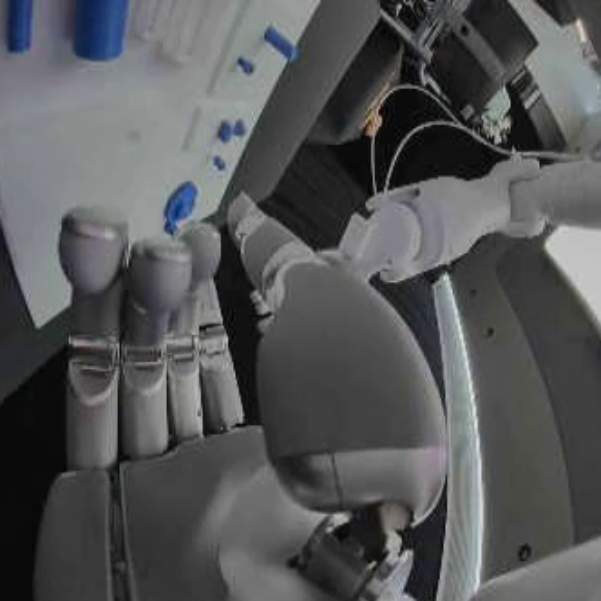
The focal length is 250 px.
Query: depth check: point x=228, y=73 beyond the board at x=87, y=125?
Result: Yes
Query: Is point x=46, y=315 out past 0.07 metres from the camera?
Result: Yes
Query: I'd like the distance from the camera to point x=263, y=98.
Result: About 0.331 metres
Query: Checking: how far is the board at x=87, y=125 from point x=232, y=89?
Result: About 0.188 metres
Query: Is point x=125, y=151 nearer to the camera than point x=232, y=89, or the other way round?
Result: Point x=125, y=151
